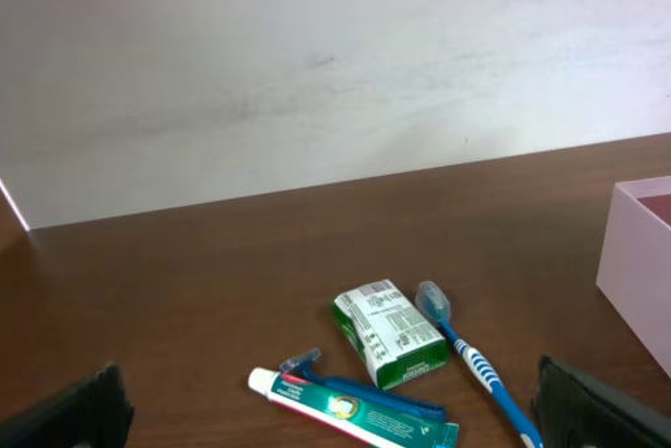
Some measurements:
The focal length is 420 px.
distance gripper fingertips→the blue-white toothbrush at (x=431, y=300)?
260 millimeters

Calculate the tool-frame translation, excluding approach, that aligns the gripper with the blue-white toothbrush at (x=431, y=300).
right 78 millimeters / down 126 millimeters

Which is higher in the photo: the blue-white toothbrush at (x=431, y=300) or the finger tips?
the blue-white toothbrush at (x=431, y=300)

